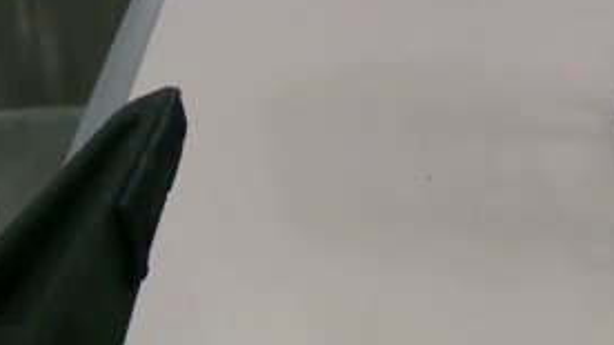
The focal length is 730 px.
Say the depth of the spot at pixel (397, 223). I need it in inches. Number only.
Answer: 14.6
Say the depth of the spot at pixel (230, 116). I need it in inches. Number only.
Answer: 17.4
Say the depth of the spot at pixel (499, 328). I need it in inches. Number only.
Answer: 12.7
